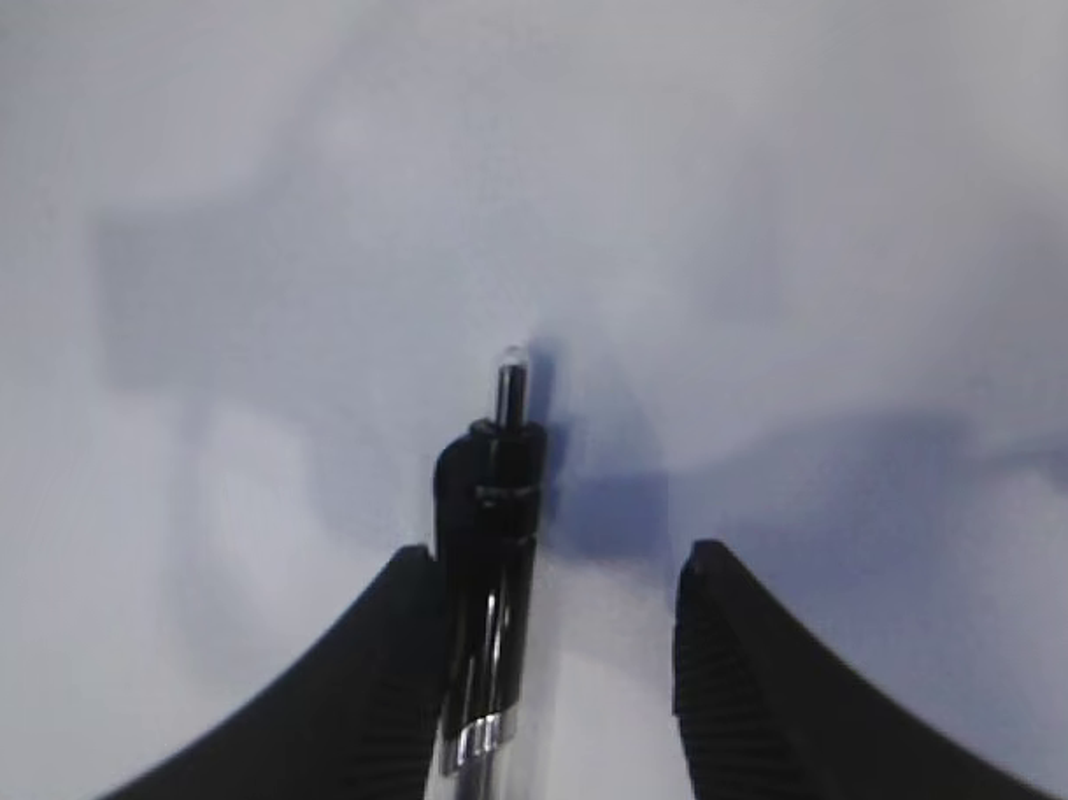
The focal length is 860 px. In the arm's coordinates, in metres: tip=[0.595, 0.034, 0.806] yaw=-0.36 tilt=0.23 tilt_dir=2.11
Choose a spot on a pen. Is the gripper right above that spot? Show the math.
Pen: pixel (486, 650)
Spot straight below the gripper: (563, 535)
Offset right in the picture: about -0.010 m
Offset up in the picture: about -0.014 m
Picture right, in the arm's axes = (cos(yaw), sin(yaw)) = (cos(-0.36), sin(-0.36)) = (0.936, -0.352)
Picture up, in the arm's axes = (-sin(yaw), cos(yaw)) = (0.352, 0.936)
Move = offset right * picture right + offset up * picture up = -0.010 * (0.936, -0.352) + (-0.014) * (0.352, 0.936) = (-0.014, -0.010) m
Target = tip + move = (0.595, 0.034) + (-0.014, -0.010) = (0.581, 0.024) m
Distance to move = sqrt((-0.014)^2 + (-0.010)^2) = 0.017 m
Lined up (within 0.02 m)? 0.017 < 0.02, so yes
